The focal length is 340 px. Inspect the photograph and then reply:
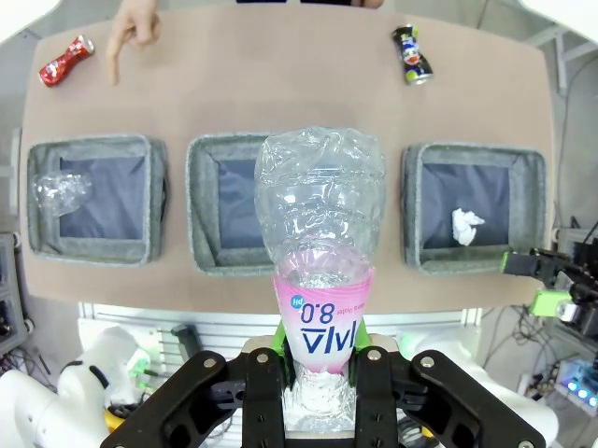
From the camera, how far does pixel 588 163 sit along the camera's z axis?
1.521 m

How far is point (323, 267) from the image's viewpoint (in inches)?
4.08

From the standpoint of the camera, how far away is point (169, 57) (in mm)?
556

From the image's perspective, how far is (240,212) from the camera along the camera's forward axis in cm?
58.7

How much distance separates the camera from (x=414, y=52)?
0.530 meters

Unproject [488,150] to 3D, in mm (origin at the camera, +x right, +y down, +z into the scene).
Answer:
(340, -143, 546)

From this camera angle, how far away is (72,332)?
1490 mm

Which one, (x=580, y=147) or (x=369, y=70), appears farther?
(x=580, y=147)

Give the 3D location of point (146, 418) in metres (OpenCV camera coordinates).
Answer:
(-0.045, 0.055, 0.080)

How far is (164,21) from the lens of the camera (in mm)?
544

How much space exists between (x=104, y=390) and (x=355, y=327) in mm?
694

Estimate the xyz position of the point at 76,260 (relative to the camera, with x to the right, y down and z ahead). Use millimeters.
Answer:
(-403, 57, 510)

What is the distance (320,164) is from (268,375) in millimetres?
69

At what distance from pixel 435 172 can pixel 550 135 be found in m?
0.330

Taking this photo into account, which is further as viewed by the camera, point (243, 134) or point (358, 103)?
point (358, 103)

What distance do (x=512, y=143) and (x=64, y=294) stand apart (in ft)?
3.298

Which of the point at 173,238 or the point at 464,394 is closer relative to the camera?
the point at 464,394

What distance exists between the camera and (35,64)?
538mm

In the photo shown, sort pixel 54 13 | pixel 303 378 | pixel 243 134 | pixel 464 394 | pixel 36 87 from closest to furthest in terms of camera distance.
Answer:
pixel 464 394
pixel 303 378
pixel 243 134
pixel 36 87
pixel 54 13

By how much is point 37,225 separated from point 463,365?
0.929 metres

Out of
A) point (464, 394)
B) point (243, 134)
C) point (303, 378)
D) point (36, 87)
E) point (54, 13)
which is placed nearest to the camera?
point (464, 394)

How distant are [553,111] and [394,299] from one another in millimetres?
1729

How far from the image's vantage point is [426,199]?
597mm
